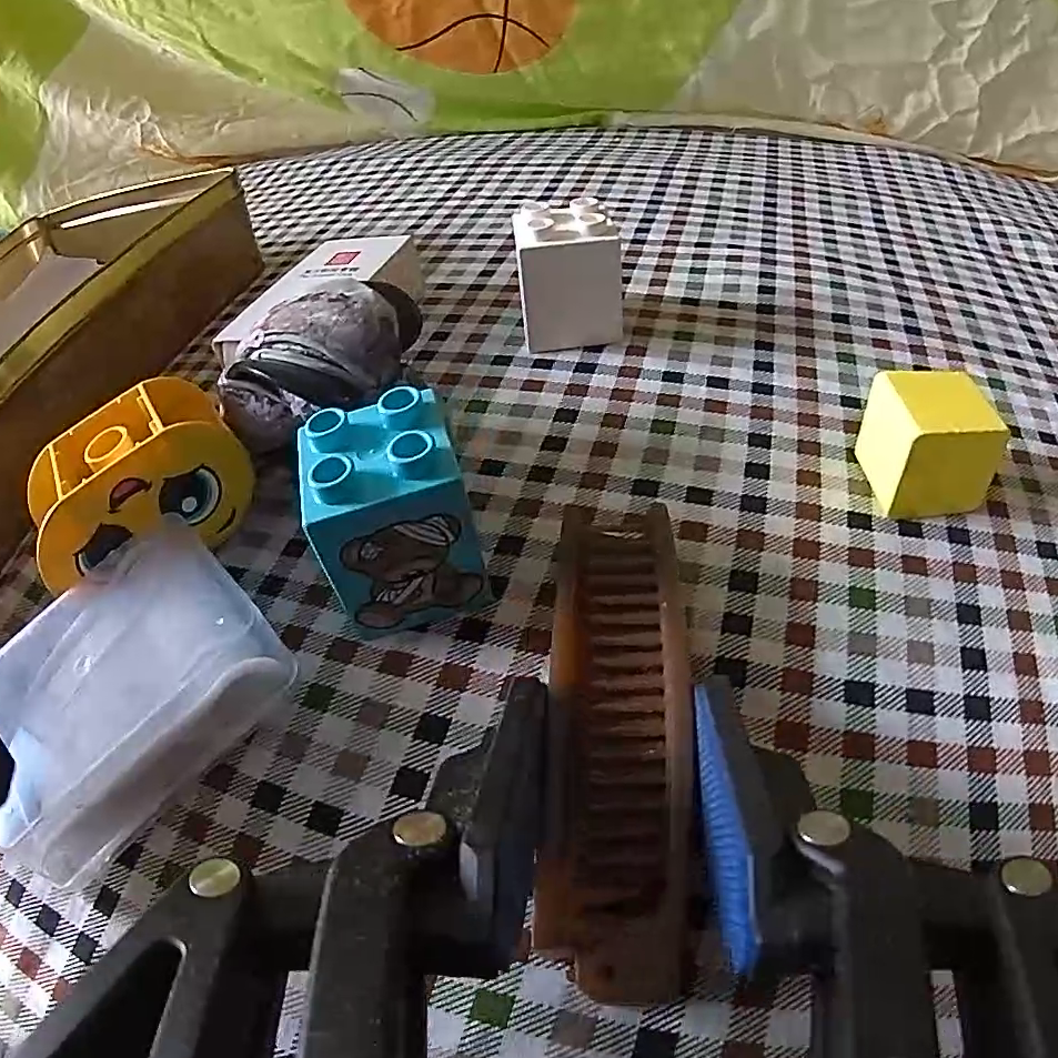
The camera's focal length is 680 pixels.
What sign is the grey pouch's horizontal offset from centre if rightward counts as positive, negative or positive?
negative

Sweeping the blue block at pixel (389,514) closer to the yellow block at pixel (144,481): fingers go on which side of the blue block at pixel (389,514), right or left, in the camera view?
right

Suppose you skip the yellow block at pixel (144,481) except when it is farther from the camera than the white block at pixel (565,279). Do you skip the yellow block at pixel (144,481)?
yes

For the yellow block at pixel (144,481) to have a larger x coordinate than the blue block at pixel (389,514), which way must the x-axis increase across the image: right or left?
left

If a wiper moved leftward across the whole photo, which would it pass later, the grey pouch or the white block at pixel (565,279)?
the grey pouch

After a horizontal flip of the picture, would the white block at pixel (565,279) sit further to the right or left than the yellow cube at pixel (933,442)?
right

